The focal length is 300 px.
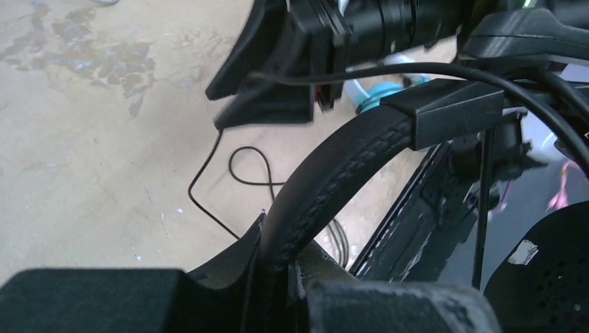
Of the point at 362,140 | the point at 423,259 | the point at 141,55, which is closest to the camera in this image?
the point at 362,140

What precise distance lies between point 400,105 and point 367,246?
401 mm

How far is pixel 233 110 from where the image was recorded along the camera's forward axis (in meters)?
0.23

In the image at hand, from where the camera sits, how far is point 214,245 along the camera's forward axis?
0.39 meters

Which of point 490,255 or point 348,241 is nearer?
point 348,241

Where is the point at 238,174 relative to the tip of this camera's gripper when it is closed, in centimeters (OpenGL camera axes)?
(-7.7, 1.8, -27.1)

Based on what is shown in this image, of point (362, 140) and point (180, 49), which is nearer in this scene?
point (362, 140)

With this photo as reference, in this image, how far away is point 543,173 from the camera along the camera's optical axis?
590 millimetres

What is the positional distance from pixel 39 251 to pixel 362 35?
1.308 feet

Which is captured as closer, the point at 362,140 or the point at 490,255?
the point at 362,140

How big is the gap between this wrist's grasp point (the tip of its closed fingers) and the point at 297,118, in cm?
12.2

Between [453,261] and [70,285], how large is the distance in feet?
1.78

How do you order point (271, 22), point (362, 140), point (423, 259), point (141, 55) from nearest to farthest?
point (362, 140) → point (271, 22) → point (141, 55) → point (423, 259)

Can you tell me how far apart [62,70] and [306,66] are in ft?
1.21

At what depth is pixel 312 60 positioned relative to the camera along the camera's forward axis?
0.611 feet

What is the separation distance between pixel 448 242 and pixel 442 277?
0.06 metres

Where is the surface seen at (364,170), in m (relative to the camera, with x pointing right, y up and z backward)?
(0.017, 0.000, -0.078)

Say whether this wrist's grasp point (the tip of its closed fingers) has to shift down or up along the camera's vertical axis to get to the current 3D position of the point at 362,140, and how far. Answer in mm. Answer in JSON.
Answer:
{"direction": "up", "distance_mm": 32}

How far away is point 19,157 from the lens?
34.4 centimetres

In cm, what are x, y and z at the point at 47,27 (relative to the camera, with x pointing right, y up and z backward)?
(-33.2, 18.7, -39.0)

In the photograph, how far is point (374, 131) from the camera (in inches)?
3.08

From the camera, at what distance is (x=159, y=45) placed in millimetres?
430

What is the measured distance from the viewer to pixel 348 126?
3.46 inches

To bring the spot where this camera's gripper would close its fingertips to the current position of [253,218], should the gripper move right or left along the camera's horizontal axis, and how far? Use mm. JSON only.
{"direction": "left", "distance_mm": 54}

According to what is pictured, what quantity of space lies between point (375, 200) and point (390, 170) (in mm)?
63

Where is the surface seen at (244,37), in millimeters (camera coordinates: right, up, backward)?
(-40, 98, -220)

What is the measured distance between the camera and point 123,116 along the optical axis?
391 millimetres
